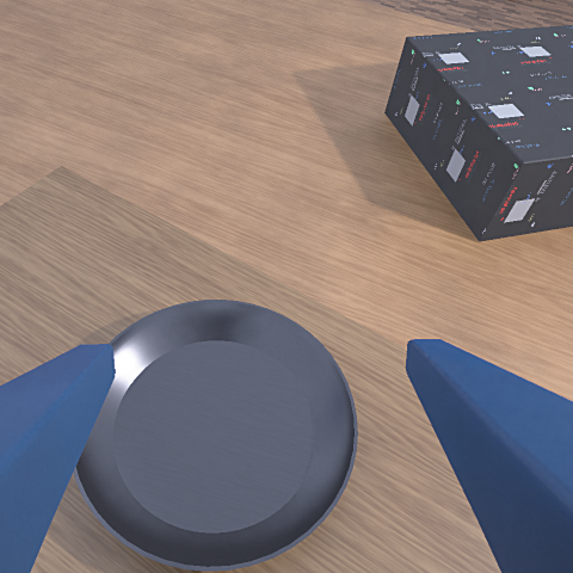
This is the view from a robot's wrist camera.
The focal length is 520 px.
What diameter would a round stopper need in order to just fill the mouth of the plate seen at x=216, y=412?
around 13.7 centimeters
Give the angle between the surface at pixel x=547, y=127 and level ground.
around 0 deg
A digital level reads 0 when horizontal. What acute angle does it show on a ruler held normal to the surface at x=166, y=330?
around 49 deg
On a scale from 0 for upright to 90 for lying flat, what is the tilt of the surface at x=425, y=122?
around 0 deg
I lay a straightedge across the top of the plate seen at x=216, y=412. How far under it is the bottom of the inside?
around 1.5 centimeters
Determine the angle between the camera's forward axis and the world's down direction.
around 40 deg
